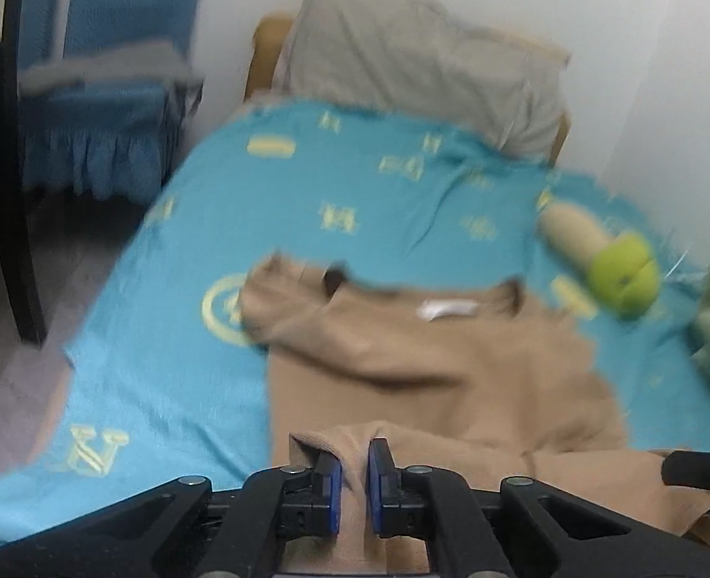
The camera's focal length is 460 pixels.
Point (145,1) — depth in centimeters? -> 96.5 cm
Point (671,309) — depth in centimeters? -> 60.2 cm
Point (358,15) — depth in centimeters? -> 91.4 cm
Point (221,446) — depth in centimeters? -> 22.8 cm
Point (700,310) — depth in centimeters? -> 53.2 cm
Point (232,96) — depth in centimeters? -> 116.9 cm
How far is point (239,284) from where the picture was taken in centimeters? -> 37.0 cm
